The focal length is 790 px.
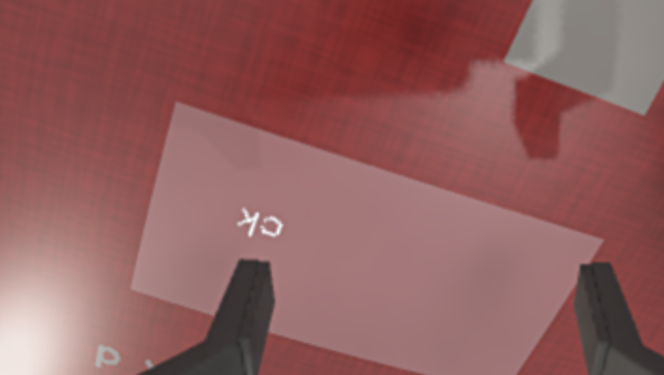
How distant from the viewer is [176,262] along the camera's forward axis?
0.711 feet

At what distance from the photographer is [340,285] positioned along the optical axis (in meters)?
0.217

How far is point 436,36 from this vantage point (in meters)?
0.176

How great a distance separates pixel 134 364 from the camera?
241mm
